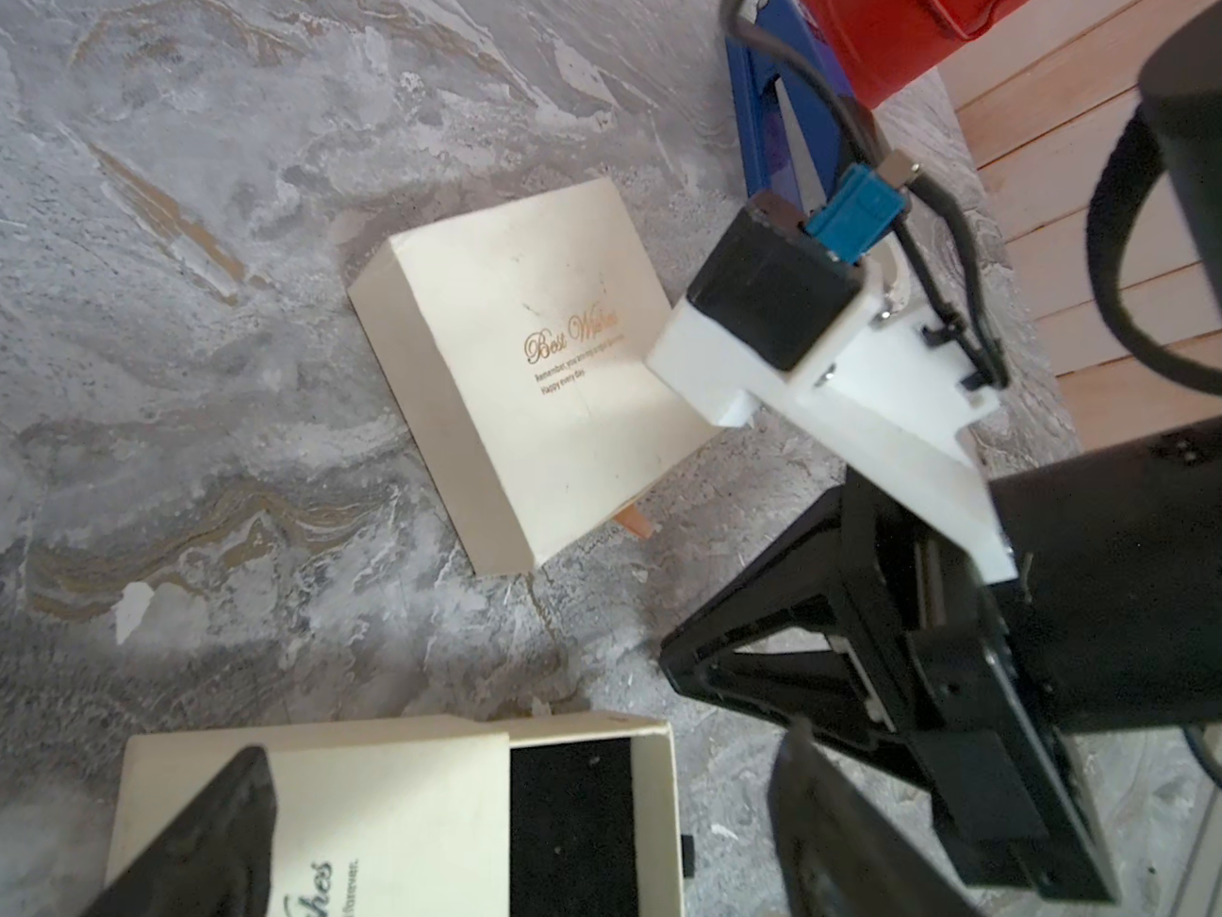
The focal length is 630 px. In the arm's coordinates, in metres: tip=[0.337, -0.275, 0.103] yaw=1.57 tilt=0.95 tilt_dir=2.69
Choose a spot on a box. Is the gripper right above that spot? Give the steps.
Box: pixel (399, 814)
Going straight down, the gripper lands at: (394, 728)
Error right in the image: about 0.002 m
Error up in the image: about -0.015 m
Image right, in the arm's axes = (cos(yaw), sin(yaw)) = (cos(1.57), sin(1.57)) = (0.001, 1.000)
Image up, in the arm's axes = (-sin(yaw), cos(yaw)) = (-1.000, 0.001)
Move = error right * image right + error up * image up = 0.002 * (0.001, 1.000) + (-0.015) * (-1.000, 0.001) = (0.015, 0.002) m
New position = tip + move = (0.337, -0.275) + (0.015, 0.002) = (0.352, -0.273) m
Distance to move = sqrt(0.015^2 + 0.002^2) = 0.015 m
Lined up (within 0.02 m)? 0.015 < 0.02, so yes
